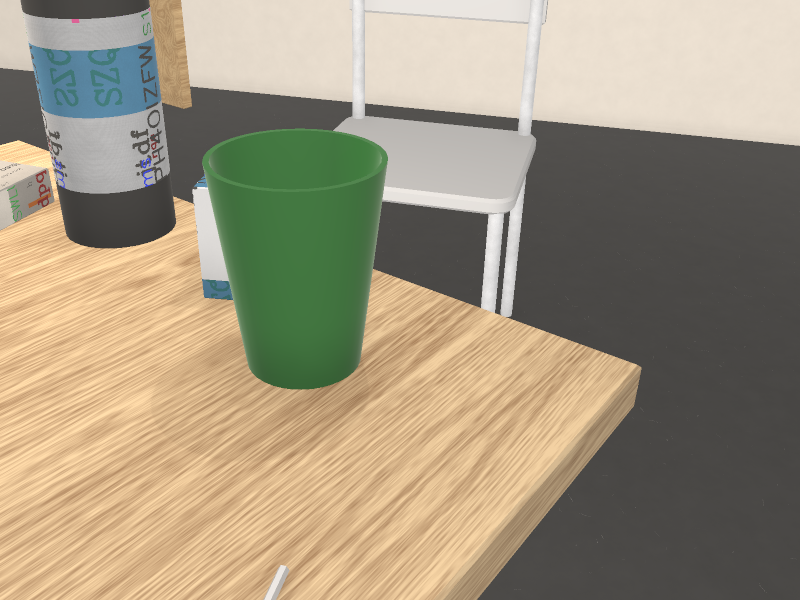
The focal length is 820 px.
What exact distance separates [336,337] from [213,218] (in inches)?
4.70

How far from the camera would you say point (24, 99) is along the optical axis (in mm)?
3533

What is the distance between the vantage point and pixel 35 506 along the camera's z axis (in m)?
0.344

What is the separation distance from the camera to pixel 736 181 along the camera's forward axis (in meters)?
2.866

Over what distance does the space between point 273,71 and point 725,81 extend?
6.192 feet

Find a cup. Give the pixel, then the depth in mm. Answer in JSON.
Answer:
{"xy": [298, 247], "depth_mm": 370}

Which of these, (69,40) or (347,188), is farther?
(69,40)

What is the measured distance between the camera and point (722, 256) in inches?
92.16

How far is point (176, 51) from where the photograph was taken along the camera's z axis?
10.977 feet

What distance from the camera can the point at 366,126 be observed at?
1.823 metres

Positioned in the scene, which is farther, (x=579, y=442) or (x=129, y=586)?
(x=579, y=442)

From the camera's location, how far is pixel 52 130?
52.5 centimetres

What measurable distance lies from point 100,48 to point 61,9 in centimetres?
2.9

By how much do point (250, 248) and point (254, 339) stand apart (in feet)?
0.185

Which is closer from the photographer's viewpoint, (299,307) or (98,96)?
(299,307)

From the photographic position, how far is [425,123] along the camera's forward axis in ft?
6.077

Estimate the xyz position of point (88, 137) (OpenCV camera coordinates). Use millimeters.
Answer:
(-197, -103, 518)

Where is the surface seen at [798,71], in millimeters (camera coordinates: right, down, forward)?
(1507, -864, 3100)
